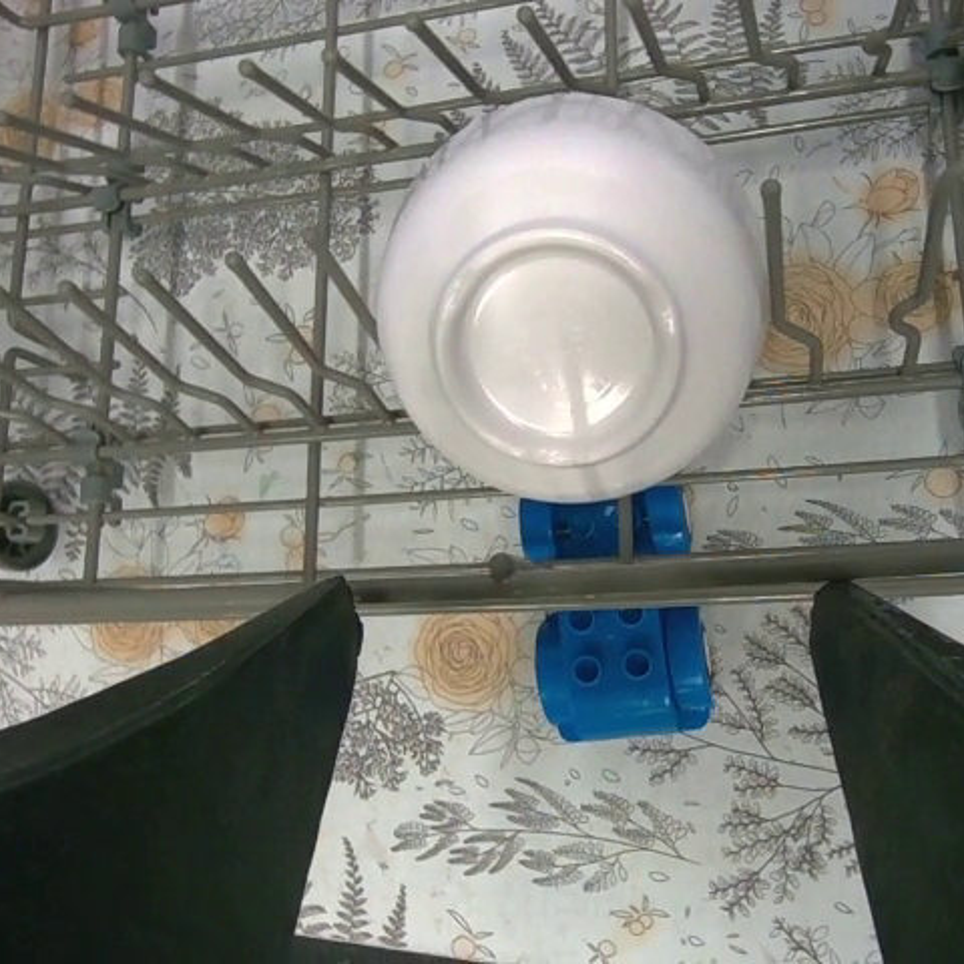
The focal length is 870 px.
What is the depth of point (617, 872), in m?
0.30
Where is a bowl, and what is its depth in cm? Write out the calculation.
Pixel: (569, 280)
Edge pixels: (508, 492), (636, 107)
Apparent span = √((636 − 508)² + (492 − 107)²) = 406 px
Physical span ≈ 10.1 cm
Depth = focal length × physical span ÷ apparent span = 870 × 10.1 ÷ 406 = 21.6 cm
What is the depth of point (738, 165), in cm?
32.7
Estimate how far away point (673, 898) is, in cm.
29.4
